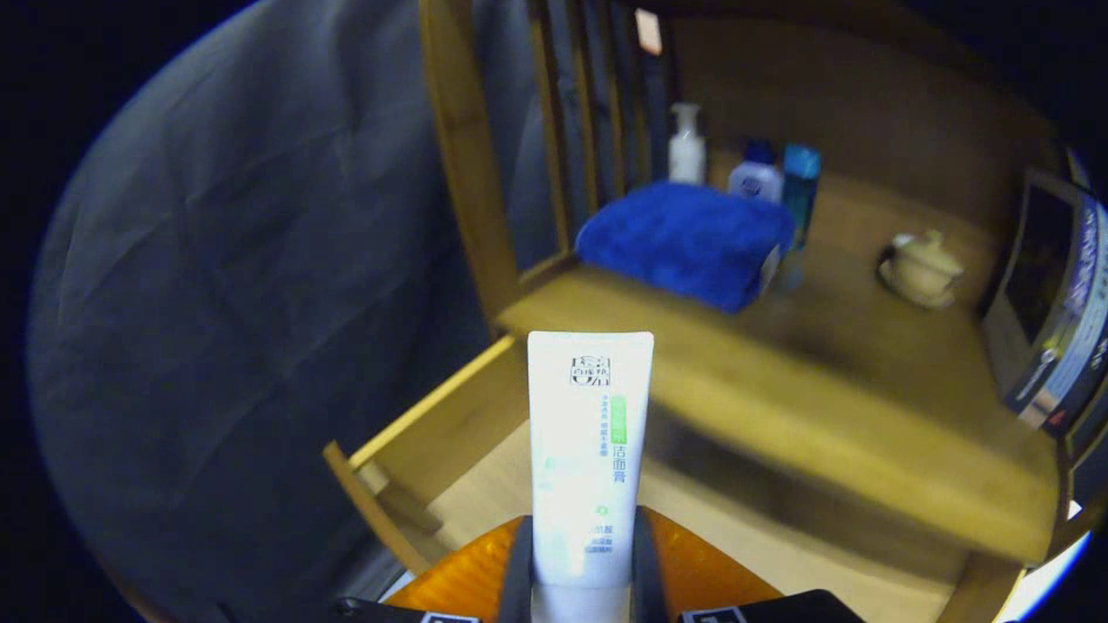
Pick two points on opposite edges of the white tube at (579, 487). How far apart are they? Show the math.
True size: about 3.4 cm
Edges: (533, 487), (636, 487)
Size in the image = 636 - 533 = 103 px
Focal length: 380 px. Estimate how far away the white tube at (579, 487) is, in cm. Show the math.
Distance = focal length * true size / size in the image = 380 * 3.4 / 103 = 12.5 cm
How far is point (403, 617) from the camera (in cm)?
6.0
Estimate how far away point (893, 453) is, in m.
0.25
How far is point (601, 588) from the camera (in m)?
0.11
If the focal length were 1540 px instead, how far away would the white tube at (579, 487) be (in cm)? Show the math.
Distance = focal length * true size / size in the image = 1540 * 3.4 / 103 = 50.8 cm
